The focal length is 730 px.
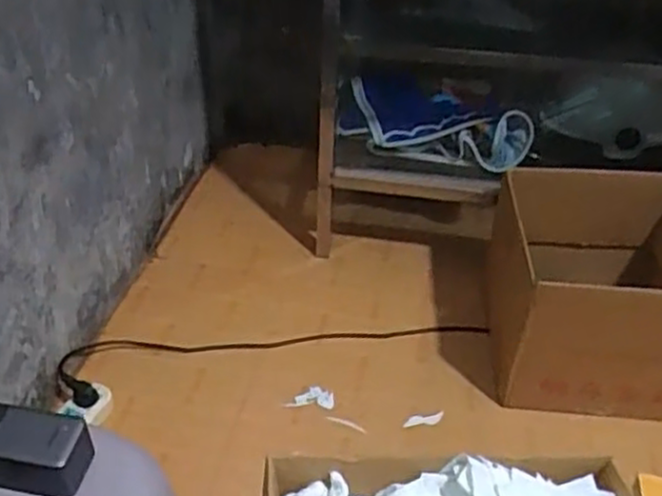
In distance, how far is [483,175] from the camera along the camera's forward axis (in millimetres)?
1202

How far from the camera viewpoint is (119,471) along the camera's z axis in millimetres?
645

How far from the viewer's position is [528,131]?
1163mm

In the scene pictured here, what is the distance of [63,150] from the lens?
0.963 meters

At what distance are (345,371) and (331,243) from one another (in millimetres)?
289

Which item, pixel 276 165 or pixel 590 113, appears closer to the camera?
pixel 590 113

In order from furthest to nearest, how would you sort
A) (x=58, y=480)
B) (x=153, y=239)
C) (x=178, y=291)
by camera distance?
(x=153, y=239)
(x=178, y=291)
(x=58, y=480)

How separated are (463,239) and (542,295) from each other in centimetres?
41.5

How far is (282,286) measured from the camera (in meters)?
1.225

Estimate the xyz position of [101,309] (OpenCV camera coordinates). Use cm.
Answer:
(-36.3, 9.8, 112.3)

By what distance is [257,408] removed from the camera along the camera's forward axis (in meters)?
1.052

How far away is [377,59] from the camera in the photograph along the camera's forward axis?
1.060 metres

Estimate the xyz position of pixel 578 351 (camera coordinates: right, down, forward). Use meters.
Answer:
(0.320, 0.135, 0.971)

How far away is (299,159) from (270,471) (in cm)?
83.7

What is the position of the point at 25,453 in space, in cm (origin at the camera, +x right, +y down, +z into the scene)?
(-25.1, 16.9, 58.0)

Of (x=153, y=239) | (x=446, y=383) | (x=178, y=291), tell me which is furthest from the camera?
(x=153, y=239)

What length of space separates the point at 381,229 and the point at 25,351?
26.73 inches

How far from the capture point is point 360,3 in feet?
3.472

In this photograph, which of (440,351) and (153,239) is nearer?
(440,351)

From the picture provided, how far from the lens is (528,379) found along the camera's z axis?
1022mm

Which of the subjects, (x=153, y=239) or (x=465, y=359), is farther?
(x=153, y=239)

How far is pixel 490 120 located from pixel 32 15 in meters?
0.701

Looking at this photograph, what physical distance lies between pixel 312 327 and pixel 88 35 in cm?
55.2
